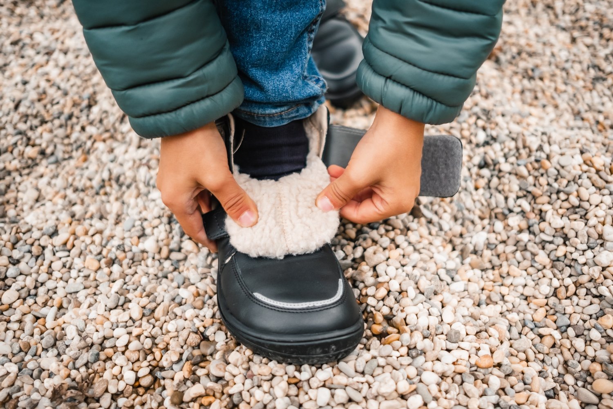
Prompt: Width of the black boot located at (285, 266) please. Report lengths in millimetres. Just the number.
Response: 74

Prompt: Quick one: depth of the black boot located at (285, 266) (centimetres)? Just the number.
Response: 32

